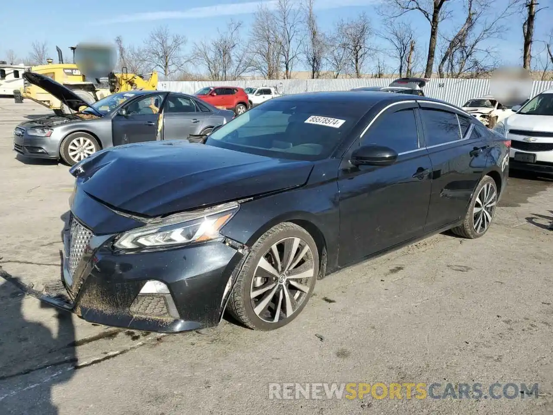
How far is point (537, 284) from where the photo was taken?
3988 millimetres

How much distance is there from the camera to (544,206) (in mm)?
6773

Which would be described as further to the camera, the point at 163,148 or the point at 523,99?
the point at 523,99

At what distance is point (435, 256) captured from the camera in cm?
461

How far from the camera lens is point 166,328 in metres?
2.54

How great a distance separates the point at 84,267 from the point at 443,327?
253 cm

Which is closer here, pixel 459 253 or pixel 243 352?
pixel 243 352

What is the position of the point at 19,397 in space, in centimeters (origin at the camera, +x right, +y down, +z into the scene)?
(-137, 101, 231)

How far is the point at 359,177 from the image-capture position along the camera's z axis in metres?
3.39

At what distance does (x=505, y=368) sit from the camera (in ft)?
8.97

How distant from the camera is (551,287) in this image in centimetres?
394

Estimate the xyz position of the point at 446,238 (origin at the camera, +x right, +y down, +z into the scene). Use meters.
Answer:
(2.04, 0.37, 5.21)

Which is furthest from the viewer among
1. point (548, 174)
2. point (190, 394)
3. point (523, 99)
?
point (523, 99)

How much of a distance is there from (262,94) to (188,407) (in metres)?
29.4

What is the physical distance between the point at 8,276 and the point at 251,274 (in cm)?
232

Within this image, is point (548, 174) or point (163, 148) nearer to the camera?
point (163, 148)

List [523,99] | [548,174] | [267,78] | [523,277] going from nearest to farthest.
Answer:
[523,277] < [548,174] < [523,99] < [267,78]

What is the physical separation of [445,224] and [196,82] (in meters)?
41.4

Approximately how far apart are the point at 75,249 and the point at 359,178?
210 centimetres

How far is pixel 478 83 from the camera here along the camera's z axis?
84.5 ft

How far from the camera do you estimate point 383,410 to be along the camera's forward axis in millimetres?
2348

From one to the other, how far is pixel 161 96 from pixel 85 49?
8.93 metres

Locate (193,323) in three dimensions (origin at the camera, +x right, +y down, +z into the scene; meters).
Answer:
(-0.50, 0.70, 2.60)
